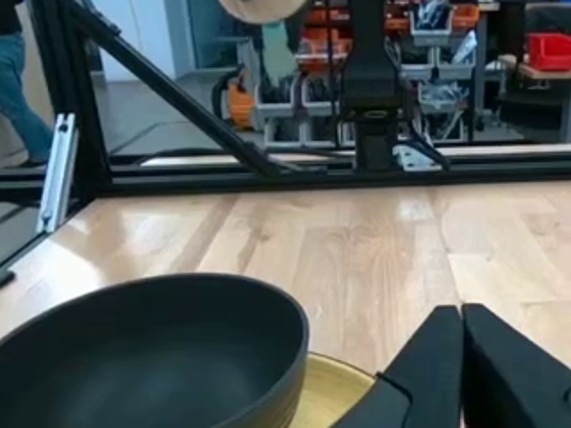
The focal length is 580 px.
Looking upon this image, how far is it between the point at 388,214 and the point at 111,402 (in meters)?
0.40

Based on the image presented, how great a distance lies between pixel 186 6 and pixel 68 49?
15.842 feet

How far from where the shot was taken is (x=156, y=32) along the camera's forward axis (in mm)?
5199

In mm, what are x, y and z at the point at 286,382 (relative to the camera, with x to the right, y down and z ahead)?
(1, 70, 243)

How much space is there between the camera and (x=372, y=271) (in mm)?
518

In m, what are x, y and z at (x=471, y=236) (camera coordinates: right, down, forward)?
(0.191, 0.023, 0.566)

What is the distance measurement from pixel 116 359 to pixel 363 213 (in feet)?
1.24

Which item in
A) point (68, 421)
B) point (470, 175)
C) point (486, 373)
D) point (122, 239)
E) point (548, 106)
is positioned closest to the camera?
point (486, 373)

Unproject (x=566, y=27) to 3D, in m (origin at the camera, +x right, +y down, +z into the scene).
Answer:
(1.252, -0.843, 2.403)

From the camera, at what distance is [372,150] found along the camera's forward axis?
29.25 inches

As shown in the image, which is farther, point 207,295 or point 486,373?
point 207,295

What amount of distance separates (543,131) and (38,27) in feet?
8.43

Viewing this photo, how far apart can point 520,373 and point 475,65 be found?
8.935 feet

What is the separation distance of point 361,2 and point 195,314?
1.430ft

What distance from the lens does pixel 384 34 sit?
0.65m

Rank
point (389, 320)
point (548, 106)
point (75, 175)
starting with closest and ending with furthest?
point (389, 320)
point (75, 175)
point (548, 106)

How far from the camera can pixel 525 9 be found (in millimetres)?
2512

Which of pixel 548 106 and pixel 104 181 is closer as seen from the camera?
pixel 104 181

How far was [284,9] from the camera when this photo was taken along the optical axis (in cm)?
31.2

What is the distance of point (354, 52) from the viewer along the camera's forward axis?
664 mm

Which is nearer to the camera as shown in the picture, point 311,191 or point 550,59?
point 311,191

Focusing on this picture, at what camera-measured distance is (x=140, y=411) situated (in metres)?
0.32

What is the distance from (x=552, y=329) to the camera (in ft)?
1.30
